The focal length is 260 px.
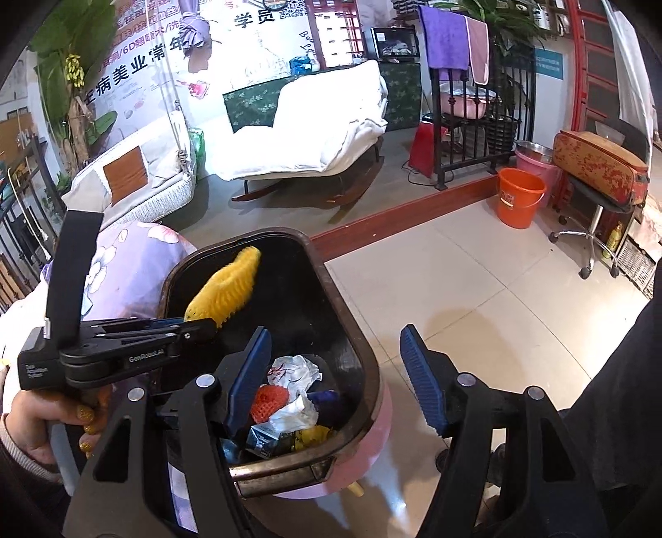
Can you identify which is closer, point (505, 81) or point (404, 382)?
point (404, 382)

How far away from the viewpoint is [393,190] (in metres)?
1.331

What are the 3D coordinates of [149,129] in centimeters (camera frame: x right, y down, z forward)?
(-137.0, -101.3, 127.9)

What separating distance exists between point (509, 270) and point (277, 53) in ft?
8.710

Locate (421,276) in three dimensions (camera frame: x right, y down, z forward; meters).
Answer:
(0.359, 0.036, 1.039)

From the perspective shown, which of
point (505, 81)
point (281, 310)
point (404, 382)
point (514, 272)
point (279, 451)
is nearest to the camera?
point (279, 451)

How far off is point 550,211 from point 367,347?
5.835ft

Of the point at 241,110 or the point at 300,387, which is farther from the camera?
the point at 241,110

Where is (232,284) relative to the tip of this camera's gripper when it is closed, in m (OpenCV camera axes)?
(-0.090, -0.022, 0.077)

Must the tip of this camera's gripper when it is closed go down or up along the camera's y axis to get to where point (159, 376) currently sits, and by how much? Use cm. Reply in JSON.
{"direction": "down", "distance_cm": 6.9}

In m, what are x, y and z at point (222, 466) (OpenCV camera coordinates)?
(-0.028, 0.049, 0.044)

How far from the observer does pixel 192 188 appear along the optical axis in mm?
1243

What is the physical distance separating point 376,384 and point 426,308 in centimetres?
81.4

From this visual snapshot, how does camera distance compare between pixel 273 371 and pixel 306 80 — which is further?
pixel 306 80

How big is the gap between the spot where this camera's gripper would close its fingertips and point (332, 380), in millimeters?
385

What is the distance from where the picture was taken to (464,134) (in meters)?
1.138

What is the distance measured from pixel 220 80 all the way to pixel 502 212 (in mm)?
2603

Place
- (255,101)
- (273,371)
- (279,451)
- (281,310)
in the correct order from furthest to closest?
(255,101) → (273,371) → (281,310) → (279,451)

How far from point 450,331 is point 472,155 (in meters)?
1.153

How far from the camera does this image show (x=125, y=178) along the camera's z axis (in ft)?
4.312

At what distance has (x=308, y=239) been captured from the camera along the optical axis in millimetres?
326

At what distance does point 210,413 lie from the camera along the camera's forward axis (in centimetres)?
6.2

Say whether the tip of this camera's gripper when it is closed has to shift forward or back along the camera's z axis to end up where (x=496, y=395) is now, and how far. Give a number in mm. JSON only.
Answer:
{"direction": "back", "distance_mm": 62}

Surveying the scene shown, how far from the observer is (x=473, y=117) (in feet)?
3.529

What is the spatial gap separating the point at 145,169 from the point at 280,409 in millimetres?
1905

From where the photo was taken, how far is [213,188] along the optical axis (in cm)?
188.7

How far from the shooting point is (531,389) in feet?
0.202
